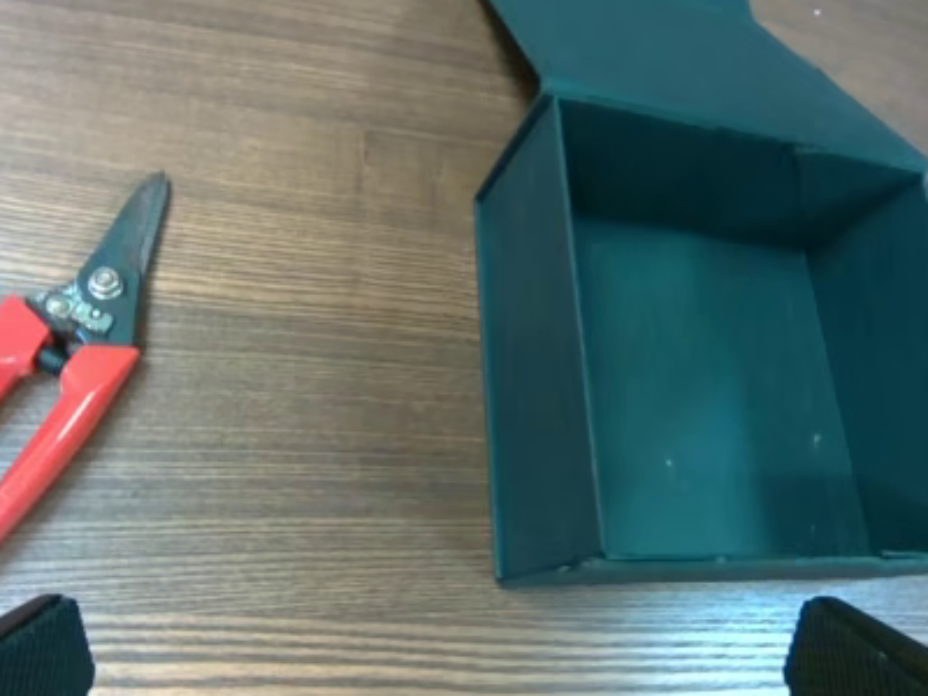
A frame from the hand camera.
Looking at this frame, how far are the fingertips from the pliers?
Approximately 226 mm.
